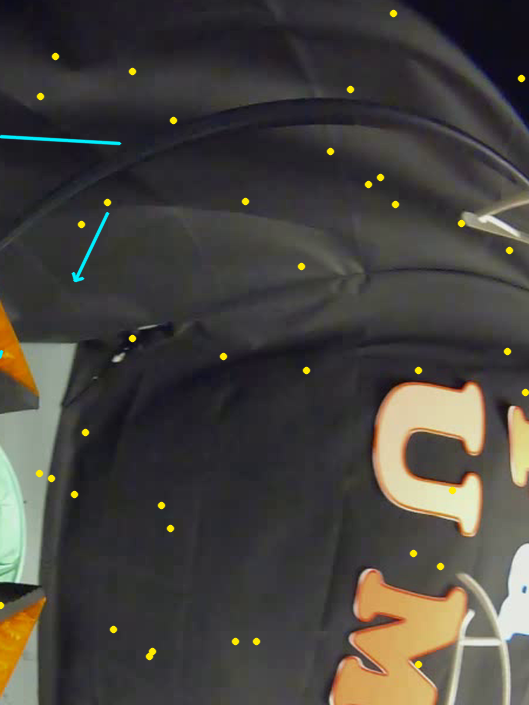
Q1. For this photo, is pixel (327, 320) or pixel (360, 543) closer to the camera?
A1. pixel (360, 543)

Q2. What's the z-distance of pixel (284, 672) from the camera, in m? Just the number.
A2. 0.557

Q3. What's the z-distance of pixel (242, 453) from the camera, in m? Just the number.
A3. 0.796

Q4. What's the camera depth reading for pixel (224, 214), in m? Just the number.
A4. 0.701

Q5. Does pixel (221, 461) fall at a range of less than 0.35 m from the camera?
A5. No

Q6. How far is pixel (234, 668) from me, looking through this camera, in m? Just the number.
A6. 0.578

